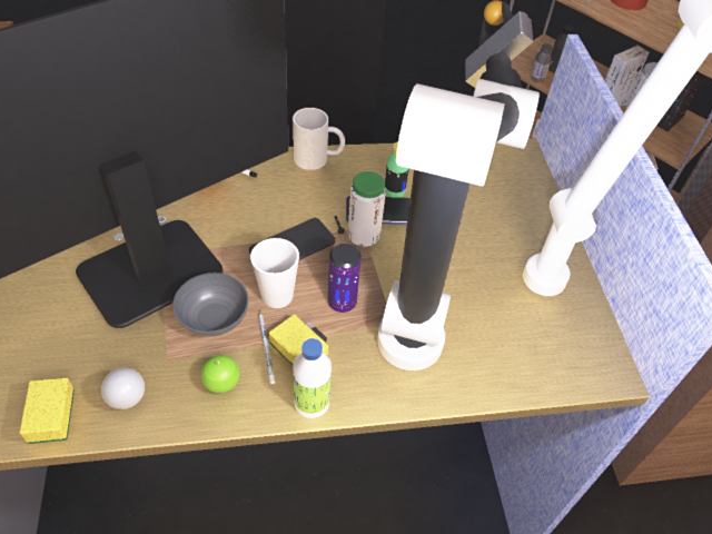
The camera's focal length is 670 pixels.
<question>How far into the scene is the monitor @ (89, 141), counting from the camera?</question>
<answer>97 centimetres</answer>
<question>Can you tell how far the ball @ (493, 12) is from the camera?</question>
<answer>114 centimetres</answer>
<question>I need to know: is pixel (553, 250) over 70 centimetres from the camera?</question>
<answer>yes</answer>
<question>Next, the distance between the ball @ (493, 12) and the monitor @ (89, 141).</question>
<answer>68 centimetres</answer>
<question>As seen in the photo, which lies farther from the camera: the jar @ (366, 208) or pixel (497, 470)?</question>
<answer>pixel (497, 470)</answer>
<question>Determine the distance from the jar @ (366, 208) to the mug @ (313, 140).</question>
<answer>24 centimetres</answer>
<question>what is distance of pixel (145, 312) to the camera</question>
<answer>117 centimetres</answer>
